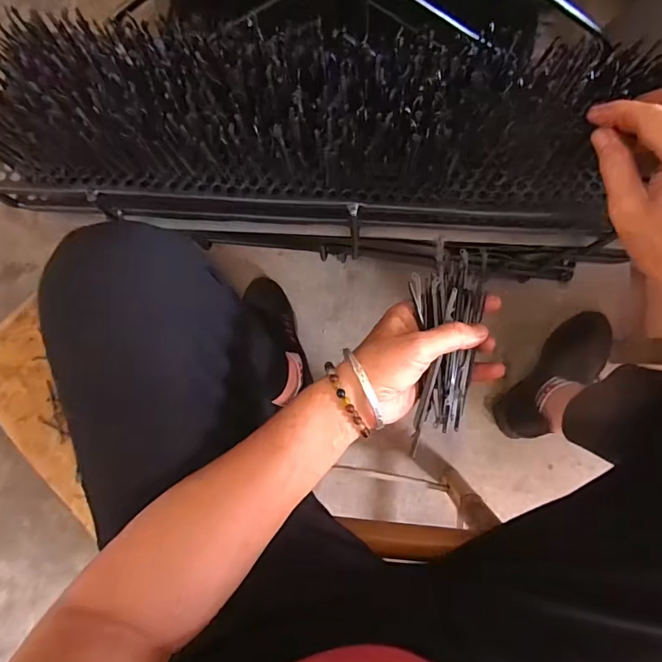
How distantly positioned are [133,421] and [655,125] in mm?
387

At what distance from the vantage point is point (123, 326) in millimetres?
328

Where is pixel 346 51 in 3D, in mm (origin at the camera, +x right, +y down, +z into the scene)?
(12, -211, 322)

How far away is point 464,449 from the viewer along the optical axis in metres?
0.757

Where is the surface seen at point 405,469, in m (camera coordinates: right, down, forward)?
(0.128, 0.235, 0.760)

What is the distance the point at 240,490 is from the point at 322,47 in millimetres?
318

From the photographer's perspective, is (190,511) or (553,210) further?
(553,210)

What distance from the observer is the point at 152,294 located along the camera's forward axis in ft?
1.082

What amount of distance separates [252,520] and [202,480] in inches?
1.76

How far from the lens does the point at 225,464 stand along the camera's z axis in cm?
31.5

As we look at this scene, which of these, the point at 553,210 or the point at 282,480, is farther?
the point at 553,210

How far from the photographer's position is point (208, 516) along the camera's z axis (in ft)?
0.988

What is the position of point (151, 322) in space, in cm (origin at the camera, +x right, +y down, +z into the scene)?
(-12.9, -0.7, 32.9)

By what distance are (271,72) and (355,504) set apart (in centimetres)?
66.3

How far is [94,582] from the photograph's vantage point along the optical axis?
301 millimetres

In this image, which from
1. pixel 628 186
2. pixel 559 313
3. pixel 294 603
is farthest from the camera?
pixel 559 313

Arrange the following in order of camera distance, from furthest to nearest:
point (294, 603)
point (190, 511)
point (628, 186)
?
point (294, 603) > point (190, 511) > point (628, 186)

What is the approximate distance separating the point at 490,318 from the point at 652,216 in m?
0.549

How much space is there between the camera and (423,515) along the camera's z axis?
755mm

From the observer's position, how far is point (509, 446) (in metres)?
0.746

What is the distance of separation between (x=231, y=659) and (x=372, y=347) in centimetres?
26.5

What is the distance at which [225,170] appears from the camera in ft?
1.172
